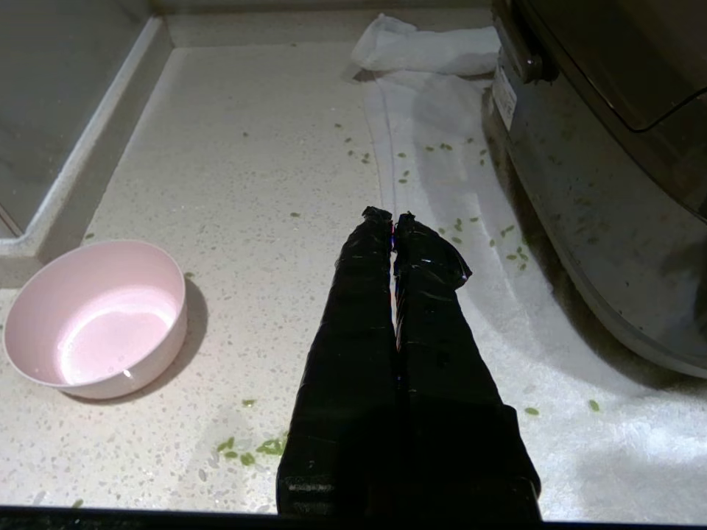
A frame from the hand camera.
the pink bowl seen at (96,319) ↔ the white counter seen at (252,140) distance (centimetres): 21.1
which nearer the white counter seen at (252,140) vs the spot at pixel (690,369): spot at pixel (690,369)
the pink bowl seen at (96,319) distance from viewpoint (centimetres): 33.9
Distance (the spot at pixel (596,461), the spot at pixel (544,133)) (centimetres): 21.0
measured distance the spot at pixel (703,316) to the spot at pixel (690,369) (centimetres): 4.8
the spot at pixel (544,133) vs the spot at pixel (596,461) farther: spot at pixel (544,133)
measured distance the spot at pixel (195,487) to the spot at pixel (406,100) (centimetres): 39.4
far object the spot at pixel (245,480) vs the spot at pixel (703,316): spot at pixel (245,480)
